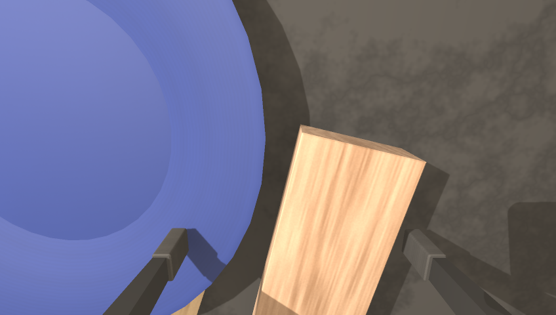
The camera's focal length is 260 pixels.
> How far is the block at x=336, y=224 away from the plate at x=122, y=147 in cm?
10.3 cm
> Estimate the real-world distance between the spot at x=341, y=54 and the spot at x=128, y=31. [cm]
9.1 cm
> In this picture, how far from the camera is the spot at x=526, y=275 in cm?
13.2 cm
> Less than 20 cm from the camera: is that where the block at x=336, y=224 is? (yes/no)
yes
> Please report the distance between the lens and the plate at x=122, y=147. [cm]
12.2 cm
